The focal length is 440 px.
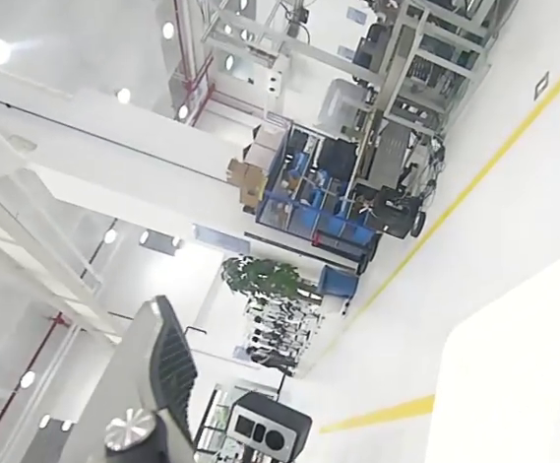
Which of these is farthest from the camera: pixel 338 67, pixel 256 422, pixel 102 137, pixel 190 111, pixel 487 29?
pixel 190 111

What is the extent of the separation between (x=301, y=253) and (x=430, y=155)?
2503 millimetres

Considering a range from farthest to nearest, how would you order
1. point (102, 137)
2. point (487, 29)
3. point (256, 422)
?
point (102, 137), point (487, 29), point (256, 422)

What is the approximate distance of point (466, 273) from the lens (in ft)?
7.99

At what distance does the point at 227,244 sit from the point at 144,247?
6.303 ft

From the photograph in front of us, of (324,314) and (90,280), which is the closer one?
(324,314)

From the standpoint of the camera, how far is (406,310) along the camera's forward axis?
3378mm

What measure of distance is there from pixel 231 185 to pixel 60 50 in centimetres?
232.0

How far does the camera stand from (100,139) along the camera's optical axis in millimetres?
6202

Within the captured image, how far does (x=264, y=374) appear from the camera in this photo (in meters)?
7.19

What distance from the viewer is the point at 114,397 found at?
98mm

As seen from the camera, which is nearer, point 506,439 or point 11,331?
point 506,439

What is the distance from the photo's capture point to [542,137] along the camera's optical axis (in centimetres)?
204.9

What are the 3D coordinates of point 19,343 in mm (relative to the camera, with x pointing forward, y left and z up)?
(7034, 3467, -1616)

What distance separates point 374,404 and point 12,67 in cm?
503.7

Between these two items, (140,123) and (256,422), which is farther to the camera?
(140,123)

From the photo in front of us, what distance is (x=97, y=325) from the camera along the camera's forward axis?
736.7 centimetres

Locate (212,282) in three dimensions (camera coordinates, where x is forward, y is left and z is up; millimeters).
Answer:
(7414, 980, -852)

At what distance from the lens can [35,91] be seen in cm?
602.1

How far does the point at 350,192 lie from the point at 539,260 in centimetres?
291.4

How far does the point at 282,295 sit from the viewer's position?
6397 mm

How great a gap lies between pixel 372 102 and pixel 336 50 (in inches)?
32.28

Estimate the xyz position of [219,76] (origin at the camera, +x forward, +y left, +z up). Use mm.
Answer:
(6944, 752, 2207)
